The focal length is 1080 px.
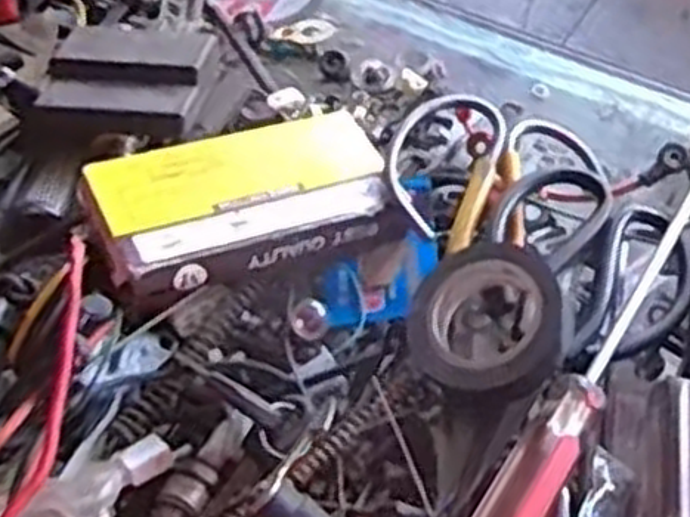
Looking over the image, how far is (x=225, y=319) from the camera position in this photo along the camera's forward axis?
1.628 feet

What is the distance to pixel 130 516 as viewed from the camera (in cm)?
44.5

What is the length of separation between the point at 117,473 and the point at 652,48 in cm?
169.0

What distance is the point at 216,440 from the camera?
46.4 cm

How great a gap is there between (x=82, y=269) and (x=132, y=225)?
0.099ft

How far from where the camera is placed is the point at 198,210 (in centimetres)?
48.6

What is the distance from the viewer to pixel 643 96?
57.9 cm

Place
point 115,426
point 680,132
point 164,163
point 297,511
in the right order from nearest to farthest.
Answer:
point 297,511
point 115,426
point 164,163
point 680,132

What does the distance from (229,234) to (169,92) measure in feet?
0.333

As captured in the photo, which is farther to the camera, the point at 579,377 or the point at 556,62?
the point at 556,62

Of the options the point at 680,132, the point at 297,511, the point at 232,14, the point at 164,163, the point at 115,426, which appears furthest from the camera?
the point at 232,14

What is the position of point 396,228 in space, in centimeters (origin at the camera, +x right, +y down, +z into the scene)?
(2.5, -1.5, 51.4)

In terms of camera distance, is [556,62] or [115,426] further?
[556,62]

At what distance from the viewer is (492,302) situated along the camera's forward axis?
47.6 centimetres

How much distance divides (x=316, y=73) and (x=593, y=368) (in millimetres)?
249

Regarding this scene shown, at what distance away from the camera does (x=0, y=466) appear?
0.447 m

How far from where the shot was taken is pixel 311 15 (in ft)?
2.102

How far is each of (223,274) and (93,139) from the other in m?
0.125

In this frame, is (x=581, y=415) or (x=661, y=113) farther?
(x=661, y=113)

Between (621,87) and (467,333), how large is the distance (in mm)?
200

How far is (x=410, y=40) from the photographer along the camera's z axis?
62.3cm

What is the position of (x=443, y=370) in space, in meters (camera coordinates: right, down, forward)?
(0.041, 0.045, 0.440)

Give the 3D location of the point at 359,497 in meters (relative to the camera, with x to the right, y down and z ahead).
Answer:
(0.006, 0.098, 0.450)
